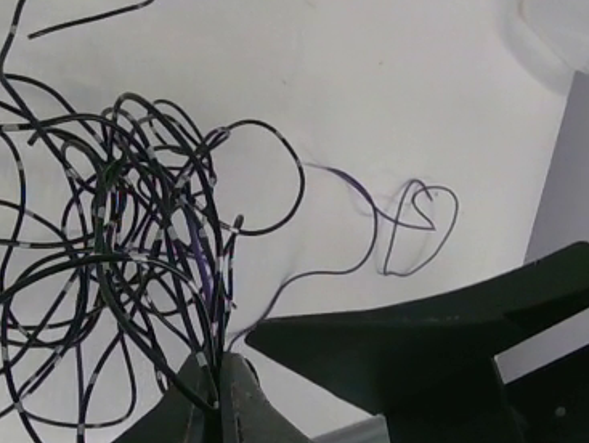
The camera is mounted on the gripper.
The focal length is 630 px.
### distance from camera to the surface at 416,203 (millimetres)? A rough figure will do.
approximately 497 millimeters

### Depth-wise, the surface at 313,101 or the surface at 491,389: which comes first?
the surface at 491,389

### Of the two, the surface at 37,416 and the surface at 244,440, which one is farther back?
the surface at 37,416

